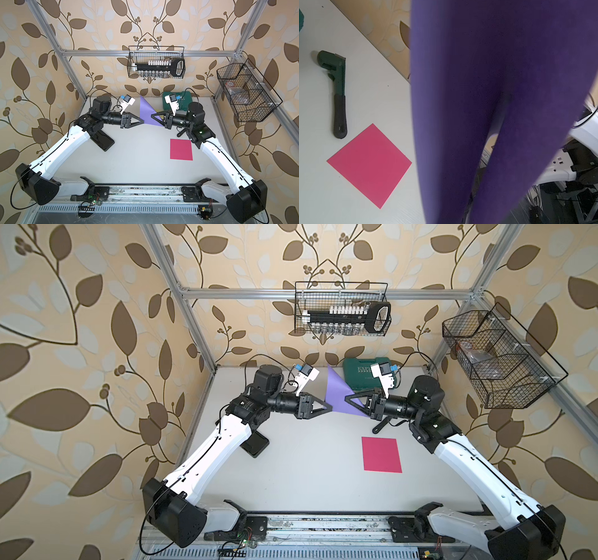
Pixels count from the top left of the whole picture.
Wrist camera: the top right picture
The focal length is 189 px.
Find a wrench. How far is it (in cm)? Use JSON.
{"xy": [338, 93], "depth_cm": 45.5}
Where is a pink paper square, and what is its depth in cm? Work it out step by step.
Position in the image: (370, 165)
Edges: (349, 142), (396, 184)
Size in the image = √((396 − 349)² + (184 − 142)²) = 63 px
True size ≈ 14.5 cm
Distance = focal length × true size / size in the image = 189 × 14.5 / 63 = 43.5 cm
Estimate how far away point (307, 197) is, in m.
0.333
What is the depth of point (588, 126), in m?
0.331
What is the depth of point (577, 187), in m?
0.504
